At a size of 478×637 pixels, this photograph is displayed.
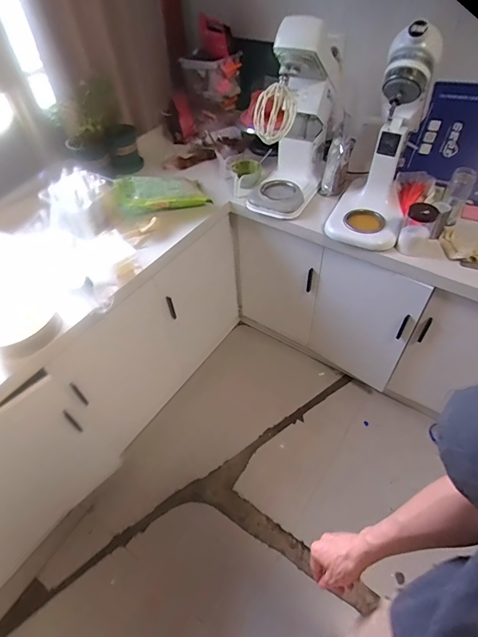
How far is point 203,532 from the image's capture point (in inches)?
55.49

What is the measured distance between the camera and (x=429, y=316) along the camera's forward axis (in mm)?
1243

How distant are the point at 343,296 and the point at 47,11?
4.778 ft

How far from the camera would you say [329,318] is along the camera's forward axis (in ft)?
5.097

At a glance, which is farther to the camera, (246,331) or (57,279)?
(246,331)

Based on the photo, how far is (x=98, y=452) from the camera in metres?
1.635

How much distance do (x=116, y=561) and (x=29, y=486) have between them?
469mm

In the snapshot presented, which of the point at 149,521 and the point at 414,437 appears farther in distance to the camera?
the point at 414,437

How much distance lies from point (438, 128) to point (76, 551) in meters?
2.098

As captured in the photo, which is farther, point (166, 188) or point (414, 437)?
point (414, 437)

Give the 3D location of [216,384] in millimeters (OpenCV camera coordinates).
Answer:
(-108, 323, 1811)

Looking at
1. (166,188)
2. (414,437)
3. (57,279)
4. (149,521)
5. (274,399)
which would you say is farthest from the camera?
(274,399)

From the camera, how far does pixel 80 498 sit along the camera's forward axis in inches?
61.37

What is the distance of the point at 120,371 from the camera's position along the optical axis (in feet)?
5.580

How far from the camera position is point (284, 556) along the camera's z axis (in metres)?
1.317

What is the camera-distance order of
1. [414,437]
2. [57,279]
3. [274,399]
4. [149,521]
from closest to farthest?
1. [57,279]
2. [149,521]
3. [414,437]
4. [274,399]

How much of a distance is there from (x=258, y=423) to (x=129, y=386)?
2.106 ft

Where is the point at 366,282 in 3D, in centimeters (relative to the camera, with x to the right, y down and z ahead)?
(44.9, -12.7, 129.7)

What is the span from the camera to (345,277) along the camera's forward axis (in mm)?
1350

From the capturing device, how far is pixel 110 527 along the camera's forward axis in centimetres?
147.1

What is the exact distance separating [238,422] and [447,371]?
94.2 centimetres

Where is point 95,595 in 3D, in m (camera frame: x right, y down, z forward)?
(-0.512, 0.988, 1.312)

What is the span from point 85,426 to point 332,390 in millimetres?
1151
